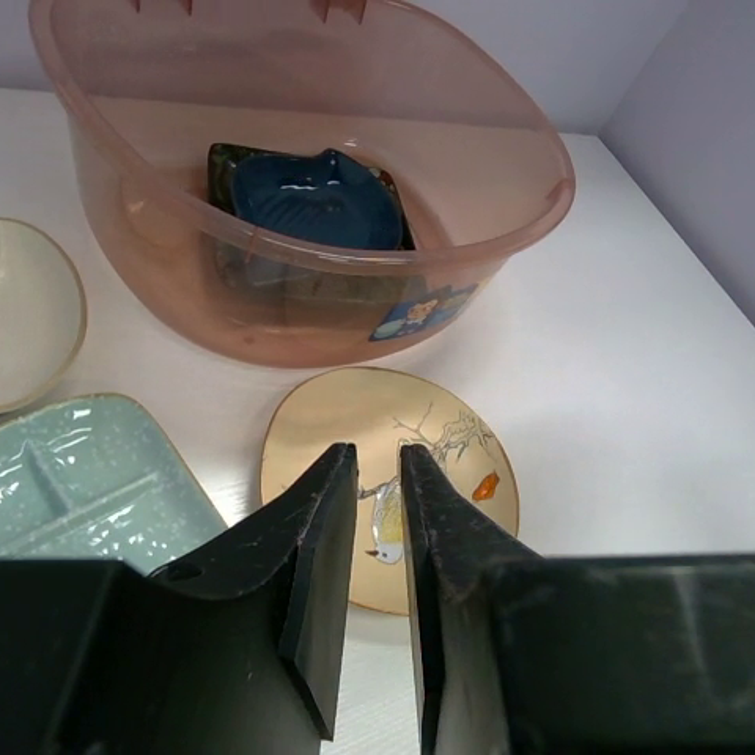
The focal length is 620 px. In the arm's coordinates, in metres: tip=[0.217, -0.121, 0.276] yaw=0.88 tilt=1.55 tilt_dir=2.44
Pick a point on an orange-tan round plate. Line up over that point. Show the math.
Orange-tan round plate: pixel (379, 409)
Going straight down, the gripper lands at: (225, 687)
Gap right in the image ~ 0.087 m
Gap up in the image ~ 0.209 m
Image right, in the arm's axes = (cos(yaw), sin(yaw)) = (cos(0.88), sin(0.88)) = (0.637, 0.771)
Image up, in the arm's axes = (-sin(yaw), cos(yaw)) = (-0.771, 0.637)
Move = gap right * image right + gap up * image up = 0.087 * (0.637, 0.771) + 0.209 * (-0.771, 0.637) = (-0.106, 0.200) m
New position = tip + move = (0.217, -0.121) + (-0.106, 0.200) = (0.111, 0.079) m
Distance to move = sqrt((-0.106)**2 + 0.200**2) = 0.226 m
Lined up to begin with (within 0.02 m)? 0.226 >= 0.02, so no
